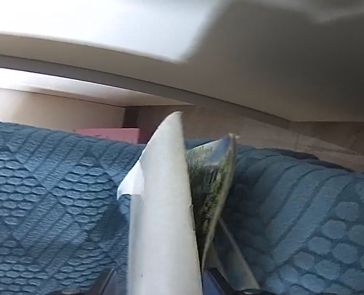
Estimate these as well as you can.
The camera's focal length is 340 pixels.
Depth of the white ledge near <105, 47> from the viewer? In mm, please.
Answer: About 329mm.
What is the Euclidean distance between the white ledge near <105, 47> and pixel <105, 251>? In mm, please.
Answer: About 203mm.
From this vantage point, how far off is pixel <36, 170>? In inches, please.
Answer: About 11.8in.
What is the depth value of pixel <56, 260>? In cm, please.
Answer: About 31.2cm.
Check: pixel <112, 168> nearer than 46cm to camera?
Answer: Yep.
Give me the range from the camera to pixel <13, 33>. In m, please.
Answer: About 0.300m.
